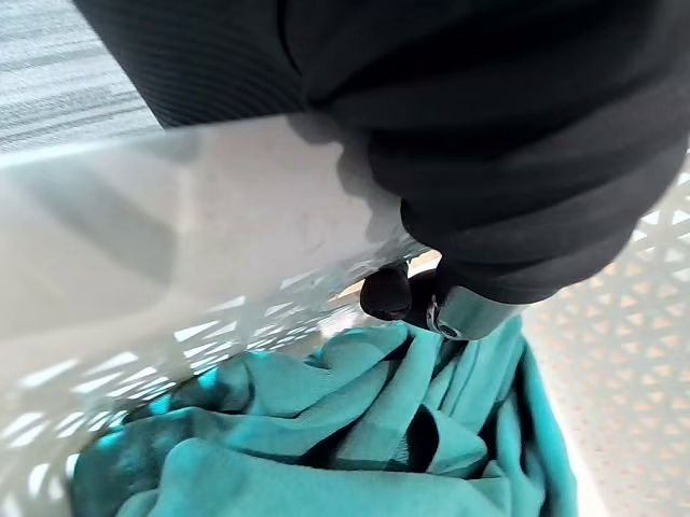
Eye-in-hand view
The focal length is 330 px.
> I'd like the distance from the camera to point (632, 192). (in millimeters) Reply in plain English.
The camera is separated from point (632, 192) by 50 mm.
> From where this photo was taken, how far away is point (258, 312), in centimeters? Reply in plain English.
The distance between the lens and point (258, 312) is 8.1 cm.
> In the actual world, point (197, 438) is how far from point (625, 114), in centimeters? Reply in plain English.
The 3D distance between point (197, 438) and point (625, 114) comes to 13.7 cm.
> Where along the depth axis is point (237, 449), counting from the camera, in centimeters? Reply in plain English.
The estimated depth of point (237, 449) from the camera is 12.1 cm.
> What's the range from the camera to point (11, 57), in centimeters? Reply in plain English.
Point (11, 57) is at a depth of 61.3 cm.
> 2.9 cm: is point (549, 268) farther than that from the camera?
Yes.
